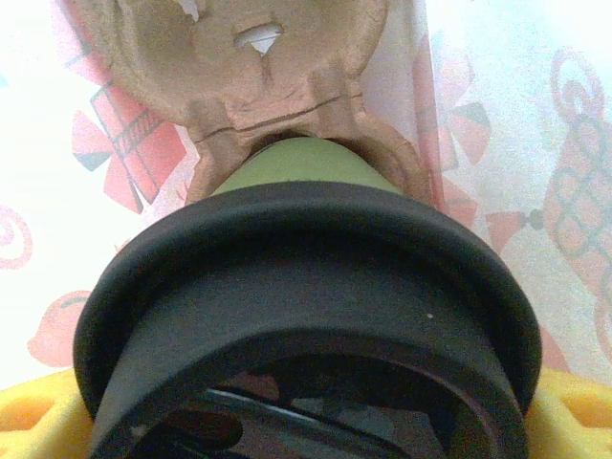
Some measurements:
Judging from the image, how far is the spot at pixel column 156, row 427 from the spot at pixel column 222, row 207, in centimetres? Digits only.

3.7

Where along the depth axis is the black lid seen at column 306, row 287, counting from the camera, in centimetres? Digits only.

5.3

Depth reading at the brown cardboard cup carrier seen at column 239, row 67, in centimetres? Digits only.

15.6

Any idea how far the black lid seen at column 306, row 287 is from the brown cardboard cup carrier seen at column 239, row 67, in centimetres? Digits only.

13.1

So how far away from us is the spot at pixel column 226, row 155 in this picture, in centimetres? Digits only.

15.4

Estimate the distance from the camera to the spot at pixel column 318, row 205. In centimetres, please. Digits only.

5.5

